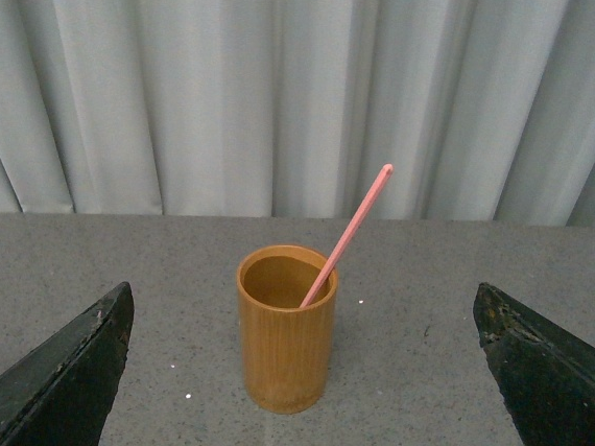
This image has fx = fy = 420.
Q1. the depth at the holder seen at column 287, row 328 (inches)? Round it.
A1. about 12 in

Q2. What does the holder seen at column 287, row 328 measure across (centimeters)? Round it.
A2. about 7 cm

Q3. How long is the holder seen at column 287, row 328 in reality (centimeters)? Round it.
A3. about 15 cm

